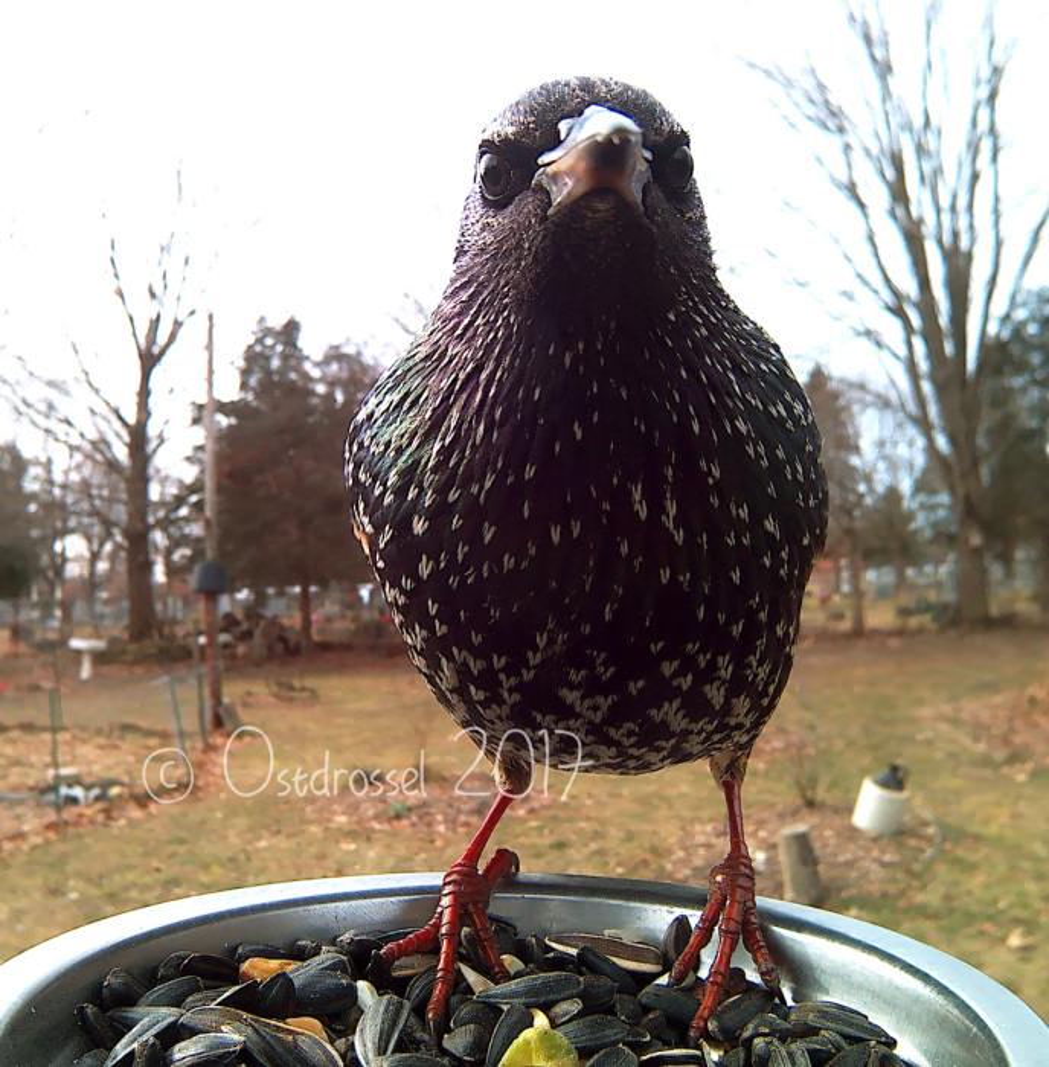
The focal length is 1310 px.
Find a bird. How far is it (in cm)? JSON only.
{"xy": [590, 490], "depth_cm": 20.9}
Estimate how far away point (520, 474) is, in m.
0.211
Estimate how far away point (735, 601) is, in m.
0.222
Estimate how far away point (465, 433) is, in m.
0.219
